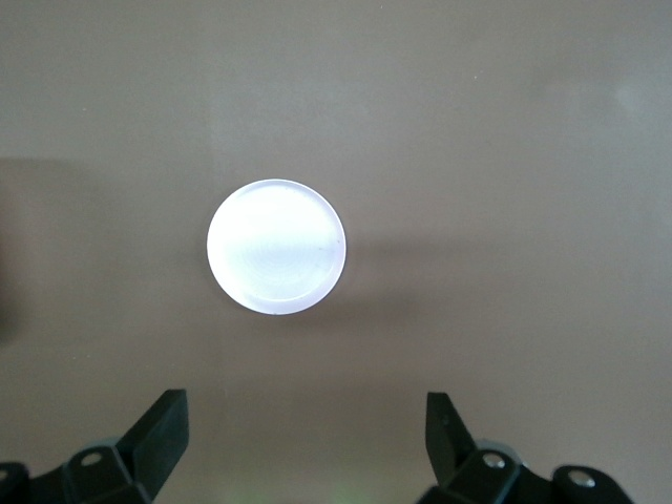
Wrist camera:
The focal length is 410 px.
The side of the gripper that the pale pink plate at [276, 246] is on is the left.
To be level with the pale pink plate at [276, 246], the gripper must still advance 0.403m.
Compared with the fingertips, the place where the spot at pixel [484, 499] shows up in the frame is lower.
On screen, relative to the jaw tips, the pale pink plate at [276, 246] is higher.
